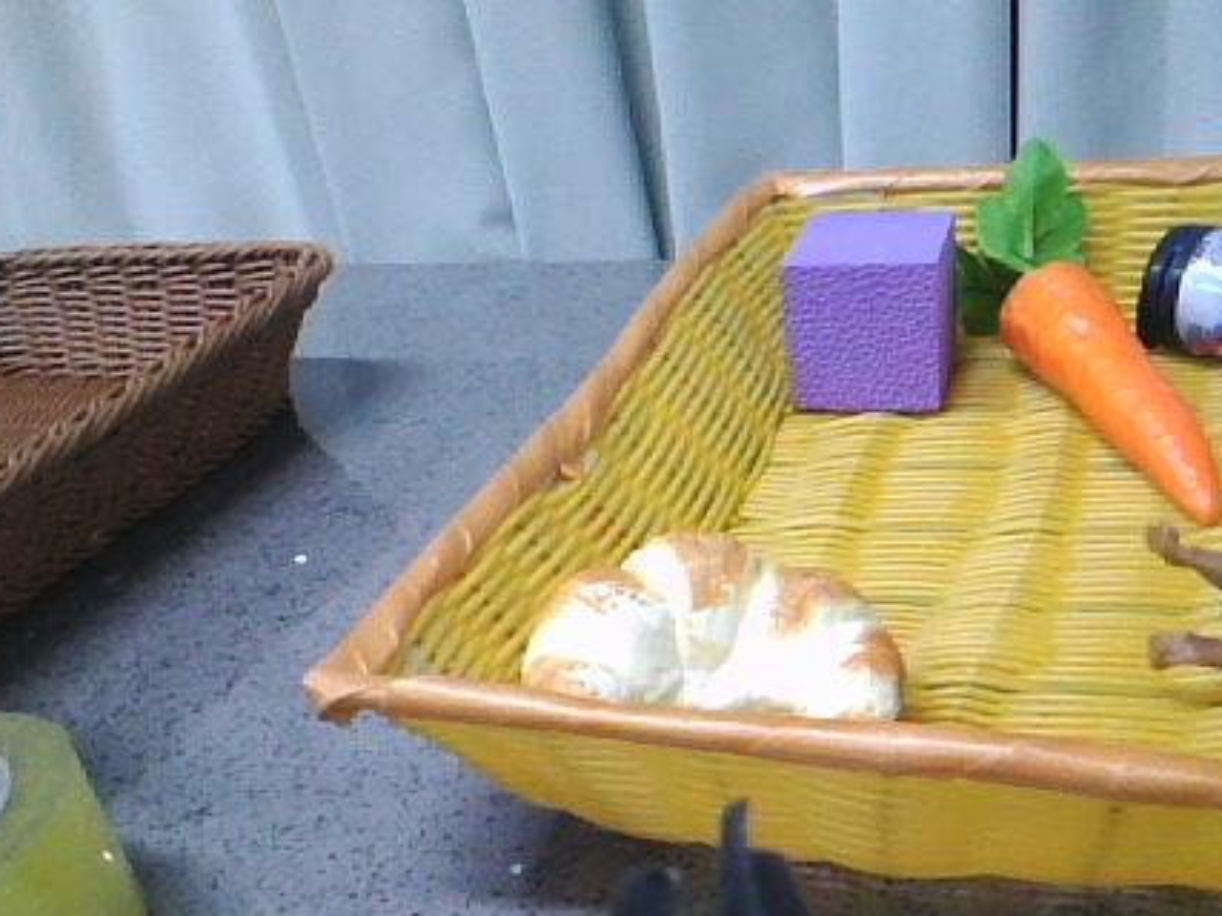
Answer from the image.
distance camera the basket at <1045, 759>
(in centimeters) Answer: around 27.7 cm
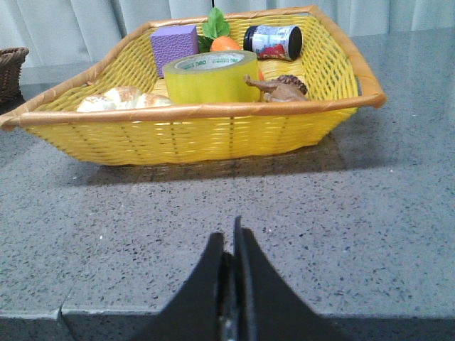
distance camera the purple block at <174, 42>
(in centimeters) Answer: around 49.9 cm
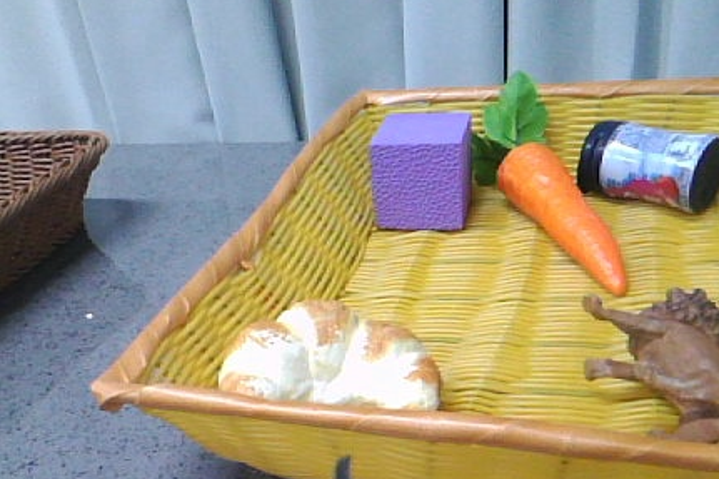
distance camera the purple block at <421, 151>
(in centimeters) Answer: around 51.6 cm
